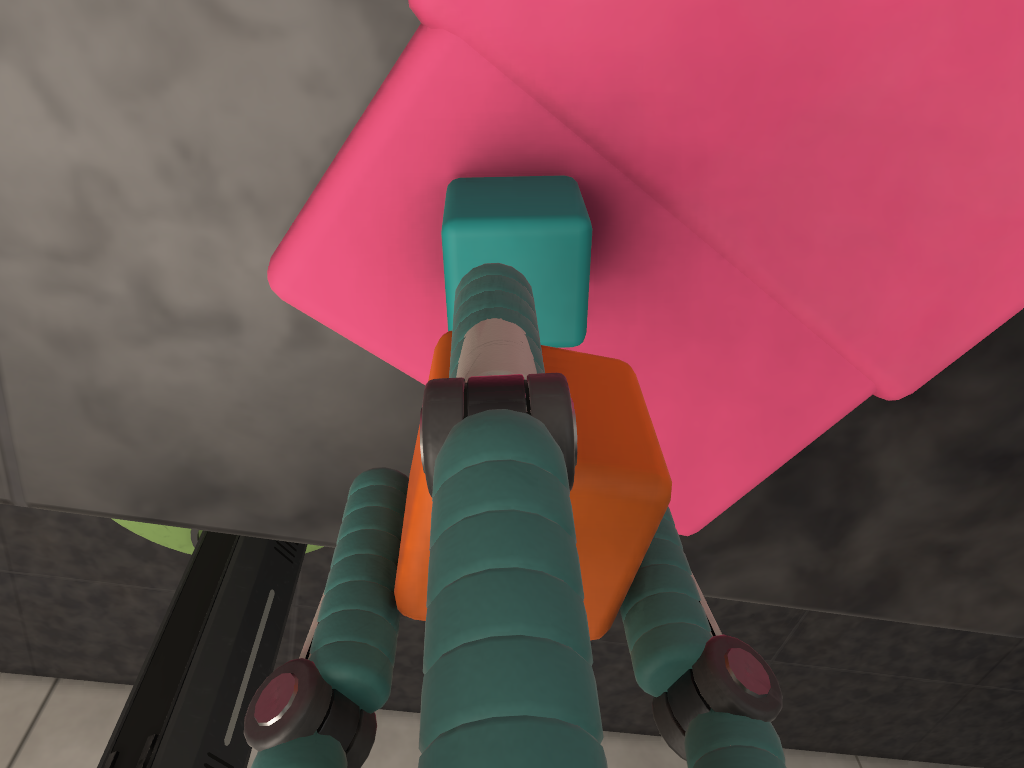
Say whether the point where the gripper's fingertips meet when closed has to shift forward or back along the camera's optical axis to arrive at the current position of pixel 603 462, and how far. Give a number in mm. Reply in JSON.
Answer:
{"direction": "back", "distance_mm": 29}

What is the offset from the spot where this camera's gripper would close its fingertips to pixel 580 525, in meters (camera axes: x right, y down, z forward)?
(0.012, 0.006, -0.027)

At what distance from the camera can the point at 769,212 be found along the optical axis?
21.1 cm

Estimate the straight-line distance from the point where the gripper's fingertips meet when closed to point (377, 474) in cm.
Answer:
2.8

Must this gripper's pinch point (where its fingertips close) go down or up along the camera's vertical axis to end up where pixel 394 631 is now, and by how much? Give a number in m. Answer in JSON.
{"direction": "down", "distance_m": 0.026}

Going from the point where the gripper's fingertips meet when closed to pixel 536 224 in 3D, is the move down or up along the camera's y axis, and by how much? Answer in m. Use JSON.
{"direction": "up", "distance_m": 0.054}

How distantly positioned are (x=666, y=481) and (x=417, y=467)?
1.51 inches

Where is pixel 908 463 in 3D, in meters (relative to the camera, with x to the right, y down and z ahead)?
(0.168, 0.034, 0.299)

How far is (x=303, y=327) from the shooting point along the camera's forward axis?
0.826 feet

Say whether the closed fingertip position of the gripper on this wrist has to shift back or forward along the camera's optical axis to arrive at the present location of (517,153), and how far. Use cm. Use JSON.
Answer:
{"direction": "forward", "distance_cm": 6.8}

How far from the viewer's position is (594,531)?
10.6cm

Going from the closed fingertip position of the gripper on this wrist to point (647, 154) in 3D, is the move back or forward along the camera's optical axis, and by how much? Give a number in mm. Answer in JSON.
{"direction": "forward", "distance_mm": 68}

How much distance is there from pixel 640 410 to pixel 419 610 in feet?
0.160

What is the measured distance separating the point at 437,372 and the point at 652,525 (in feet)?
0.137

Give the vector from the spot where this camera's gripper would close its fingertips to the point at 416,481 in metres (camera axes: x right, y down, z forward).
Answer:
(-0.013, -0.001, -0.026)

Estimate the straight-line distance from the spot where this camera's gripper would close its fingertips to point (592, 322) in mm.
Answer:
110

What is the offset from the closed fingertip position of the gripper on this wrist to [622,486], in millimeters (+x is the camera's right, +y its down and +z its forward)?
(18, 0, -30)

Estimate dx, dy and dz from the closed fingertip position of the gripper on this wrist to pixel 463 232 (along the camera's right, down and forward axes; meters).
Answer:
(-0.010, -0.052, 0.041)

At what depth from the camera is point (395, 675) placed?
178.4cm

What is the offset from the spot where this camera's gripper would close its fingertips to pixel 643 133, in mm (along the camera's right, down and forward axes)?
(38, -85, 64)
